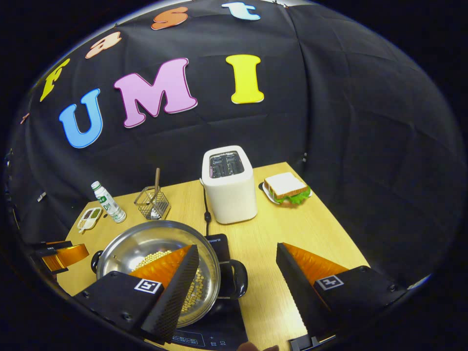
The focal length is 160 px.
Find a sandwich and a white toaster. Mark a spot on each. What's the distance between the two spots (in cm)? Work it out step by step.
Sandwich: pixel (285, 186), depth ~ 46.3 cm
White toaster: pixel (226, 179), depth ~ 35.3 cm
Difference across the image ~ 17.3 cm
Depth difference = 46.3 - 35.3 = 11.0 cm
Distance = sqrt(difference across the image**2 + depth difference**2) = sqrt(17.3**2 + 11.0**2) = 20.5 cm
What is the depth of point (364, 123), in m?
0.511
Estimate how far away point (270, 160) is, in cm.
91.0
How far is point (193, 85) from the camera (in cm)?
59.4
